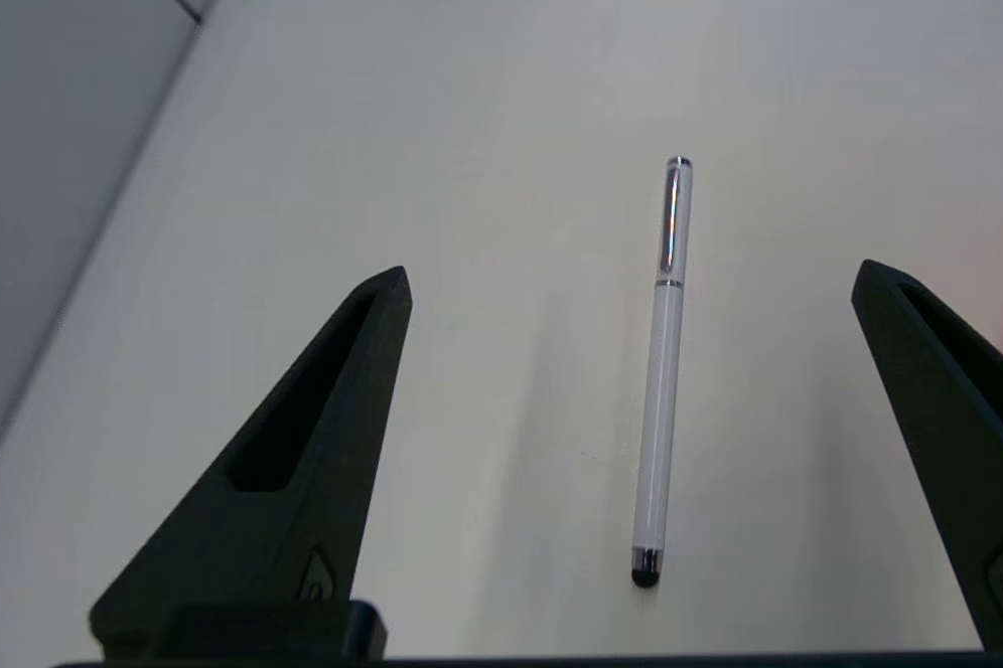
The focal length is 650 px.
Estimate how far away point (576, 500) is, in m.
0.205
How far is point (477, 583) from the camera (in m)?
0.200
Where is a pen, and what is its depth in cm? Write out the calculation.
Location: (673, 246)
Opposite edges: (645, 587), (678, 157)
Size in the image = √((678 - 645)² + (587 - 157)²) = 431 px
Physical size ≈ 14.8 cm
Depth = focal length · physical size / size in the image = 650 · 14.8 / 431 = 22.3 cm
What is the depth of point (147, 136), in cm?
27.7
